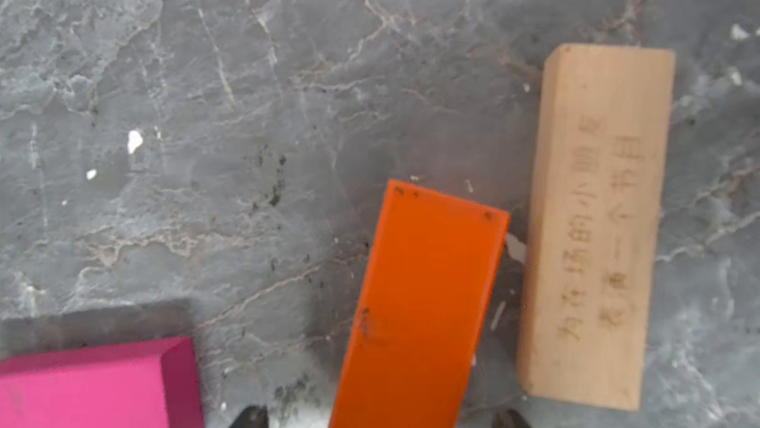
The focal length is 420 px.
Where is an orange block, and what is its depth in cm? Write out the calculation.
Location: (418, 327)
Edge pixels: (356, 311), (478, 342)
Size in pixels = √((478 − 356)² + (342 − 311)²) = 126 px
Physical size ≈ 2.7 cm
Depth = focal length × physical size / size in pixels = 420 × 2.7 / 126 = 9.0 cm
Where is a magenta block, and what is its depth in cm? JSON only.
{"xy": [78, 410], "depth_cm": 10.7}
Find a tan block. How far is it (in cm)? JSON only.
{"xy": [595, 228], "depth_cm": 9.3}
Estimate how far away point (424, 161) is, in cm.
11.2
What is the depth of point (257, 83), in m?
0.116
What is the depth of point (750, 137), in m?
0.103
